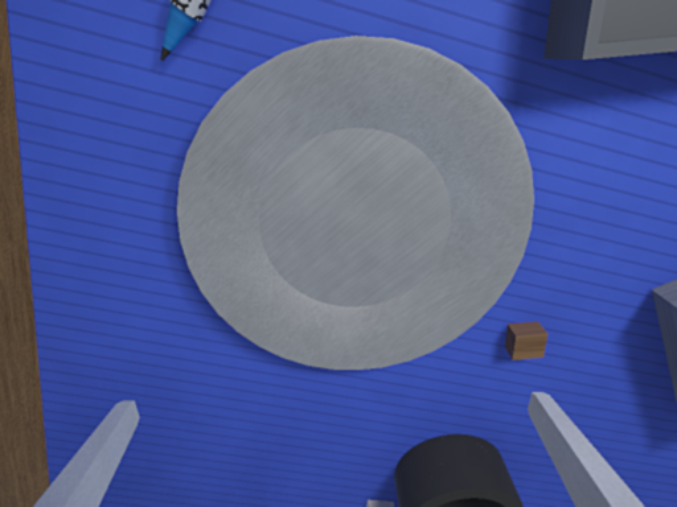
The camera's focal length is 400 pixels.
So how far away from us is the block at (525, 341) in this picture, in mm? The depth is 282 millimetres.
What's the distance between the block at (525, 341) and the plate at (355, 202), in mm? 156 millimetres or so.
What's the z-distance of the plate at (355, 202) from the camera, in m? The plate at (355, 202) sits about 0.244 metres away.
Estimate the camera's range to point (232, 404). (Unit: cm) 31.9 centimetres.
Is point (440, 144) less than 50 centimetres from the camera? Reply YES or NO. YES
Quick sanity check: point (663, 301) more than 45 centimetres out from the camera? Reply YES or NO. NO
